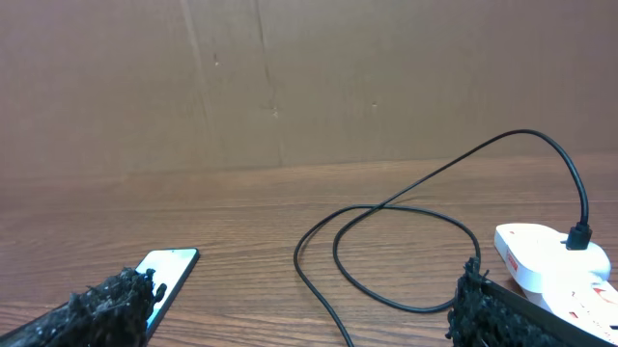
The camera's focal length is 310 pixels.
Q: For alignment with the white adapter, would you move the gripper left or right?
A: right
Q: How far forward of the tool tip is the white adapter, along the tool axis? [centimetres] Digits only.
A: 13.0
